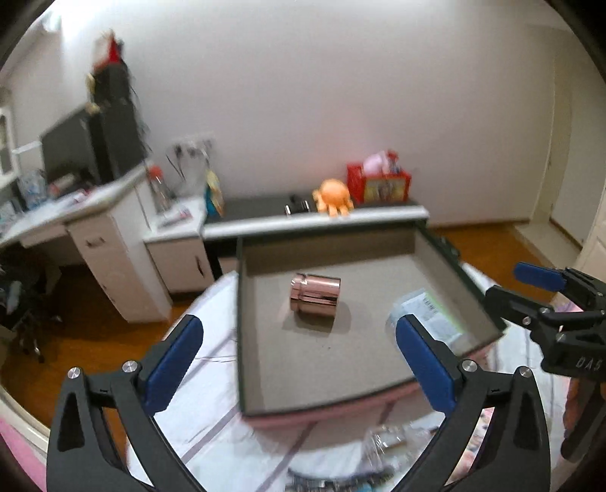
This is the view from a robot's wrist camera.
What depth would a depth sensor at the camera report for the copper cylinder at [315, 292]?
~236 mm.

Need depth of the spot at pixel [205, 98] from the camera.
~936 mm.

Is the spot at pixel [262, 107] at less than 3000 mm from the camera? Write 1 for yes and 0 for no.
1

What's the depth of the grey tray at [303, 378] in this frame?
~208 mm.

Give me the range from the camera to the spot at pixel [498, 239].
~1603 mm.

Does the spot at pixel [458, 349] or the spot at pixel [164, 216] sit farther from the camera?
The spot at pixel [164, 216].

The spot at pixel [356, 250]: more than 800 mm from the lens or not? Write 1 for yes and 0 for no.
0

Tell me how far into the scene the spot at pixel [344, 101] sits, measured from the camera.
~1054 mm.

